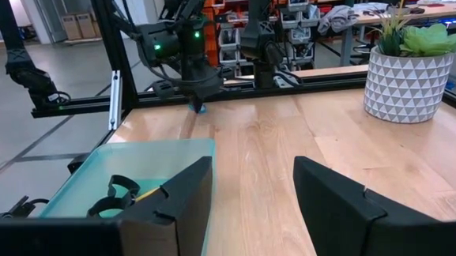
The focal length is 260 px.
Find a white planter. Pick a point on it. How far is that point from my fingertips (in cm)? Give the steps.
Where the fingertips would meet: pixel (252, 166), depth ~ 10.9 cm
White planter: pixel (408, 80), depth ~ 44.2 cm
Forward = object depth - fingertip depth = 44.2 - 10.9 = 33.3 cm
Right of the fingertips ~ 30.4 cm
Down from the fingertips ~ -9.2 cm
Distance = sqrt(forward**2 + right**2 + down**2) = sqrt(33.3**2 + 30.4**2 + (-9.2)**2) = 46.0 cm
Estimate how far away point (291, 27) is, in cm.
203.9
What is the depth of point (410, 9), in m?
2.013
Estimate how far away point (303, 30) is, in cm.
205.8
